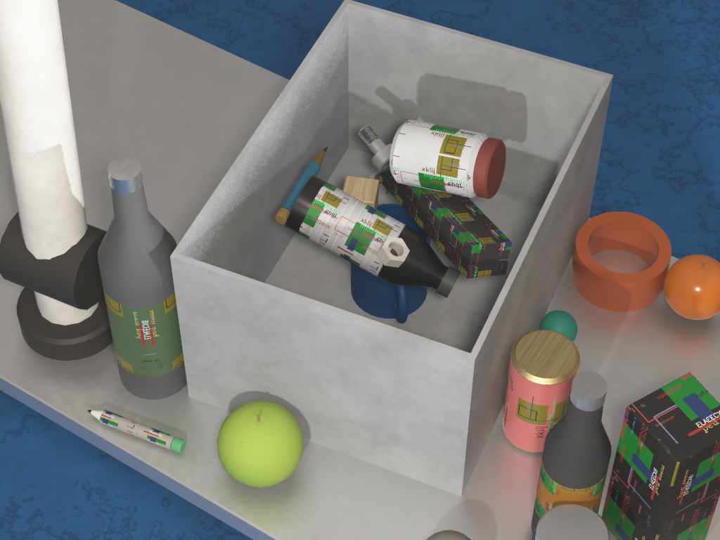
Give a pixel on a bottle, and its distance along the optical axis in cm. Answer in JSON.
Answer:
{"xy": [365, 237], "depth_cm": 155.5}

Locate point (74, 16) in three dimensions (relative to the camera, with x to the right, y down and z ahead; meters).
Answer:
(-0.364, -0.323, 2.002)

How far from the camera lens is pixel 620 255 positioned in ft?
5.72

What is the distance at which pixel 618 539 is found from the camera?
4.941ft

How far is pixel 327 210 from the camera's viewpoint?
1.56 m

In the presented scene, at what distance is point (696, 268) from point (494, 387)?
28.0 cm

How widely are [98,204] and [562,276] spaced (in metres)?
0.53

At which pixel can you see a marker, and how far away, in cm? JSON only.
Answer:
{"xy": [140, 430], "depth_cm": 157.3}

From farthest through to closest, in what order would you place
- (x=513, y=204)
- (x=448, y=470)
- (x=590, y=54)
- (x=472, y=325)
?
(x=590, y=54), (x=513, y=204), (x=472, y=325), (x=448, y=470)

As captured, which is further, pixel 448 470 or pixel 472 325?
pixel 472 325

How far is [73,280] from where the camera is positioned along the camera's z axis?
5.083ft

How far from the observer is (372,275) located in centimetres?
163.3

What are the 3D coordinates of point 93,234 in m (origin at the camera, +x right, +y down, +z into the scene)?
(-0.266, -0.035, 1.566)

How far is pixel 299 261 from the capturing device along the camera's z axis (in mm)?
1732

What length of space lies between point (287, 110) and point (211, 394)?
0.979 feet

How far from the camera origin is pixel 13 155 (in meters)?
1.47

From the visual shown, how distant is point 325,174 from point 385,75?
0.14m

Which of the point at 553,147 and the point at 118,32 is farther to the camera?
the point at 118,32

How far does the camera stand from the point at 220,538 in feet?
7.54
